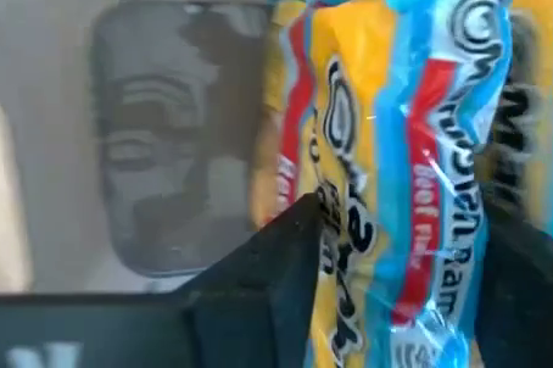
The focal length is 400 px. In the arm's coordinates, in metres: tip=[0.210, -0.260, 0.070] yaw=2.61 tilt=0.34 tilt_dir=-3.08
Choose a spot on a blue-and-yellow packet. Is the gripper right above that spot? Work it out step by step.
Blue-and-yellow packet: at (417, 161)
Where the gripper would land: (372, 216)
Error right in the picture ≈ -0.006 m (measured parallel to the ground, though from here the point appears right of the landing spot)
Error up in the picture ≈ 0.022 m
Picture right, in the arm's axes = (cos(yaw), sin(yaw)) = (cos(2.61), sin(2.61)) = (-0.862, 0.507)
Picture up, in the arm's axes = (-sin(yaw), cos(yaw)) = (-0.507, -0.862)
Move = error right · picture right + error up · picture up = -0.006 · (-0.862, 0.507) + 0.022 · (-0.507, -0.862) = (-0.006, -0.022) m
Goal = tip + move = (0.210, -0.260) + (-0.006, -0.022) = (0.204, -0.282) m
Length of the move = √((-0.006)² + (-0.022)²) = 0.023 m
Lined up (within 0.02 m)? 0.023 ≥ 0.02, so no
